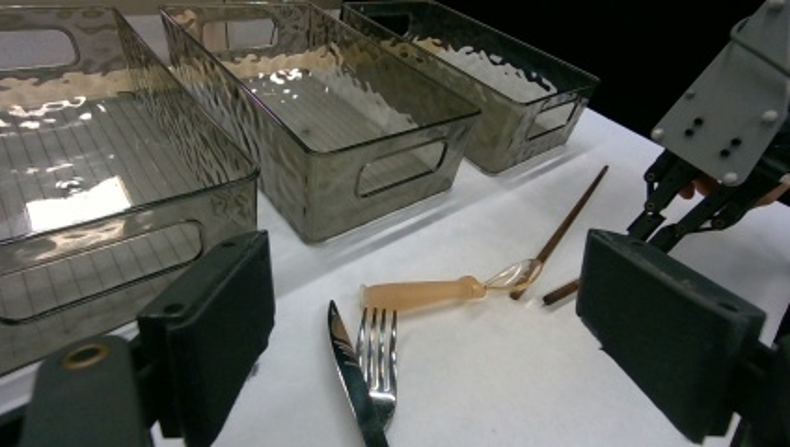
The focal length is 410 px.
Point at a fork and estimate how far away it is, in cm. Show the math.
Position in the image: (373, 347)
Edges: (376, 310), (376, 410)
Size in pixels = 410 - 310 = 100 px
Actual size ≈ 5.7 cm
Distance from the camera = focal length · actual size / size in pixels = 410 · 5.7 / 100 = 23.4 cm
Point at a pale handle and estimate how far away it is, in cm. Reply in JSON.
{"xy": [395, 295], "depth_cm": 24.8}
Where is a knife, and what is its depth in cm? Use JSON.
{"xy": [349, 369], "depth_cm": 20.9}
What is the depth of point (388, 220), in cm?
31.4
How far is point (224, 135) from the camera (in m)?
0.228
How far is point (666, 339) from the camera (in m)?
0.071
